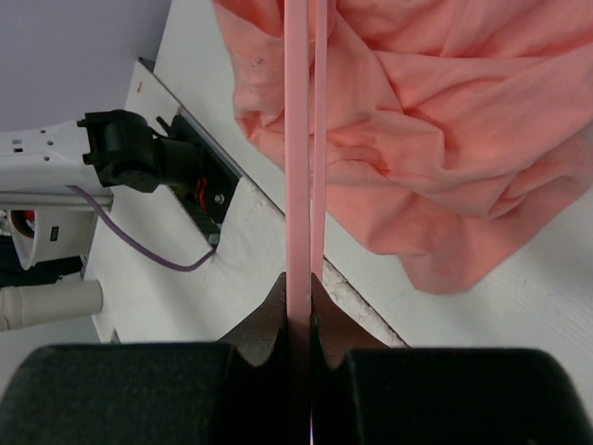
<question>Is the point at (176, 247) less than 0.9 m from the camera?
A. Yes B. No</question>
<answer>A</answer>
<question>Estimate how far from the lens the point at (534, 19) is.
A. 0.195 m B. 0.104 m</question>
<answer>A</answer>
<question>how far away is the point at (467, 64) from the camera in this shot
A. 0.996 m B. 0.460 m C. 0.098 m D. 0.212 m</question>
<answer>D</answer>
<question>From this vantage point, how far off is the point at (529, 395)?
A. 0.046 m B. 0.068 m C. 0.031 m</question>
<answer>C</answer>
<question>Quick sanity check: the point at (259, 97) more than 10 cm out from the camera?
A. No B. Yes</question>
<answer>B</answer>
